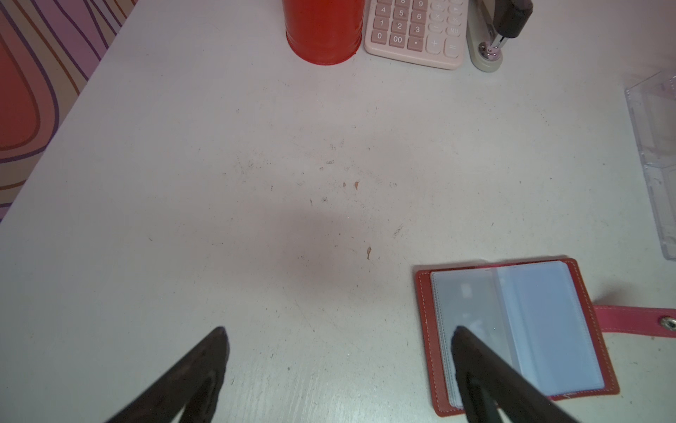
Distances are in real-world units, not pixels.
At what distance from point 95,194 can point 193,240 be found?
10.3 centimetres

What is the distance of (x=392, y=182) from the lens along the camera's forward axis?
9.44 inches

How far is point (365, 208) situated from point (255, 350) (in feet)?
0.485

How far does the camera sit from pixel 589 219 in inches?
9.52

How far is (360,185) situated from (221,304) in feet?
0.524

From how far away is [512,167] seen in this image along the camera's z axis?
0.253 meters

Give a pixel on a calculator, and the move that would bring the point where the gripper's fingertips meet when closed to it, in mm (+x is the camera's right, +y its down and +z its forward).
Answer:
(413, 33), offset (86, -240, 179)

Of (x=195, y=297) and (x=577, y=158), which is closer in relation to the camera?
(x=195, y=297)

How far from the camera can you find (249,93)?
259 mm

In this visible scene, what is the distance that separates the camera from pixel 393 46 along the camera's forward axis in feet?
0.892

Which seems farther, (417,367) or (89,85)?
(89,85)

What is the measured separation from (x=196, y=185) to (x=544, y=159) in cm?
36.5

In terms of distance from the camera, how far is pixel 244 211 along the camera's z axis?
0.223m

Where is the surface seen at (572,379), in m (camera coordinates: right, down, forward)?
(0.190, 0.131, 0.192)

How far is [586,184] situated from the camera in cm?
25.3

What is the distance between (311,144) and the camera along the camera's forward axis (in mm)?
246

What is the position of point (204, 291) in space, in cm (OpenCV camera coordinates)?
(-11.6, 6.7, 20.2)
